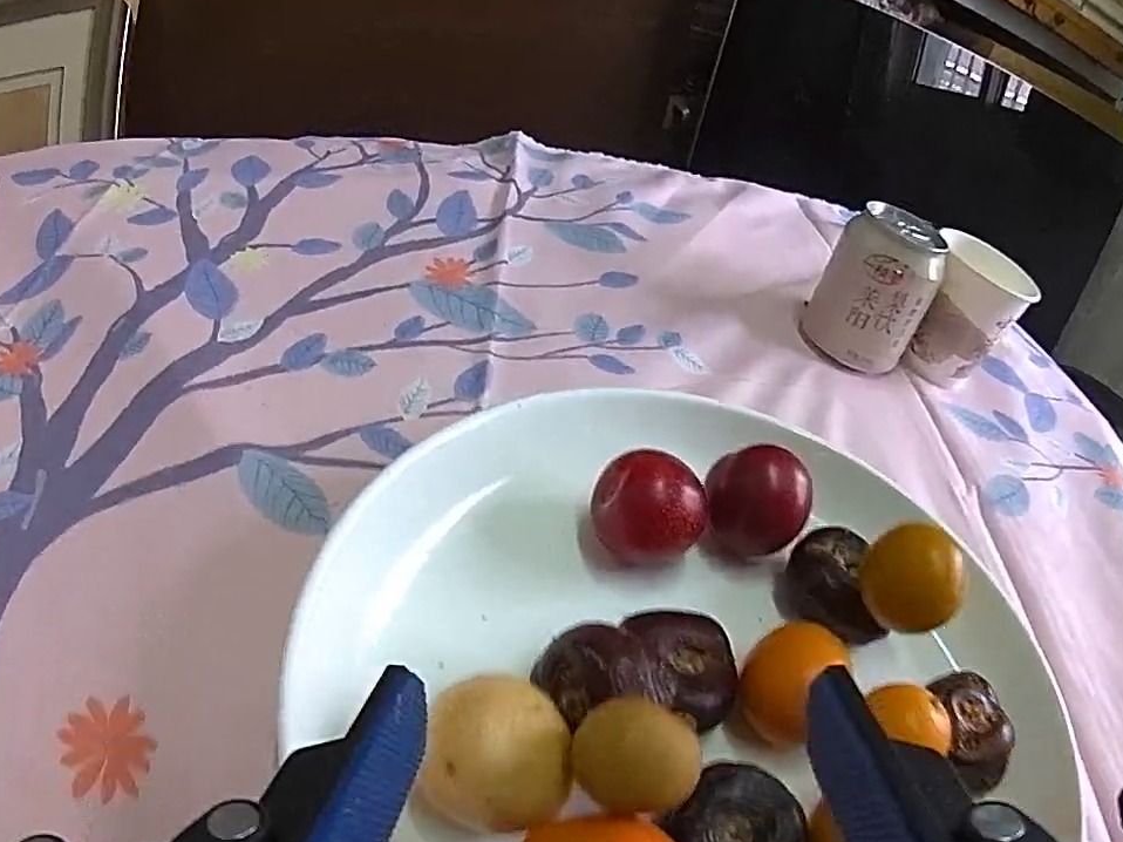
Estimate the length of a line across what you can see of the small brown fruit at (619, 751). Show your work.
Real span ≈ 3.1 cm
Opposite edges: (576, 729), (692, 789)
Span in pixels = √((692 - 576)² + (789 - 729)²) = 131 px
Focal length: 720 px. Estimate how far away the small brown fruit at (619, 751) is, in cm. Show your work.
Distance from the camera = focal length · real span / span in pixels = 720 · 3.1 / 131 = 17.0 cm
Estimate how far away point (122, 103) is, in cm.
71.3
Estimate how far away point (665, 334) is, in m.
0.373
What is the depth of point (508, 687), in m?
0.166
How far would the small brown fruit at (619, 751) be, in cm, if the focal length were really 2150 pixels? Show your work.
Distance from the camera = focal length · real span / span in pixels = 2150 · 3.1 / 131 = 50.9 cm
